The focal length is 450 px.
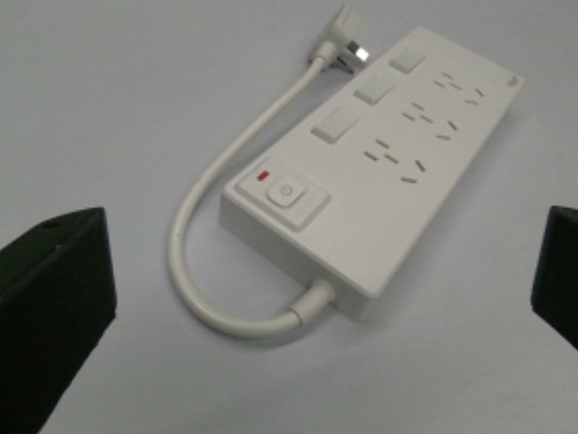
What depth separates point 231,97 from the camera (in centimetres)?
28.3

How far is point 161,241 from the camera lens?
0.215 metres

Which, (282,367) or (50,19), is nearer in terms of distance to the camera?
(282,367)

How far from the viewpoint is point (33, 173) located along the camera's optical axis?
228 mm

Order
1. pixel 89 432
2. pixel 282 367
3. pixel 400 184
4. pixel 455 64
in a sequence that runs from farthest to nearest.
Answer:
1. pixel 455 64
2. pixel 400 184
3. pixel 282 367
4. pixel 89 432

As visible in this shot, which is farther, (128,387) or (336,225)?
(336,225)

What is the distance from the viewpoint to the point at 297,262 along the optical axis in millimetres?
202

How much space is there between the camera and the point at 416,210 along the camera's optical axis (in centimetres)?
21.6

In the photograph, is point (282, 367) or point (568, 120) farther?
point (568, 120)

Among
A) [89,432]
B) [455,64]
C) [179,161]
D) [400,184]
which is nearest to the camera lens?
[89,432]

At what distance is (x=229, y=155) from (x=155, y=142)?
0.045 metres

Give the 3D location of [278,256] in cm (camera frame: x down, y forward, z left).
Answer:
(1.8, 20.9, 0.5)

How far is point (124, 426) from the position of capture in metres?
0.166

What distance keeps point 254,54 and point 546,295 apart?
0.268m

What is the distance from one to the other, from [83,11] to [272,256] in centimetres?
23.6

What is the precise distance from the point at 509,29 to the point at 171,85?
0.960 feet

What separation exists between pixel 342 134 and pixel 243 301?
0.103 metres

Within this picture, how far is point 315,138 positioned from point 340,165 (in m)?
0.021

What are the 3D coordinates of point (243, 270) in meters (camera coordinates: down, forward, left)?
(0.025, 0.212, 0.021)

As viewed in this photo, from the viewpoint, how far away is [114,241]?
0.211 metres

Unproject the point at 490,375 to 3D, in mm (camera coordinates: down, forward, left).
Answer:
(71, 197, -90)

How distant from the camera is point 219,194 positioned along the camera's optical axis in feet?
0.775

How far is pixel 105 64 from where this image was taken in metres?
0.285
